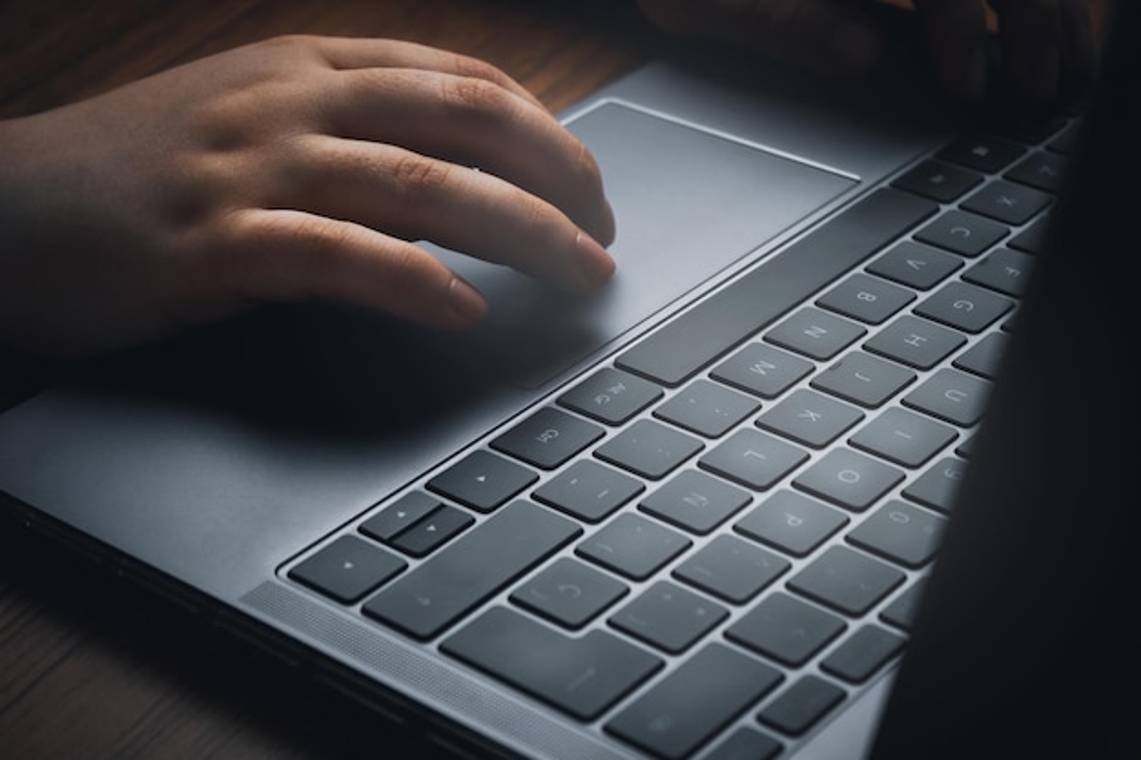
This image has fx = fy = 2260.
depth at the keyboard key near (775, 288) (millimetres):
504
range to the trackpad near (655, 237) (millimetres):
527
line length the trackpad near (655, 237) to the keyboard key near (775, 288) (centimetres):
3.7
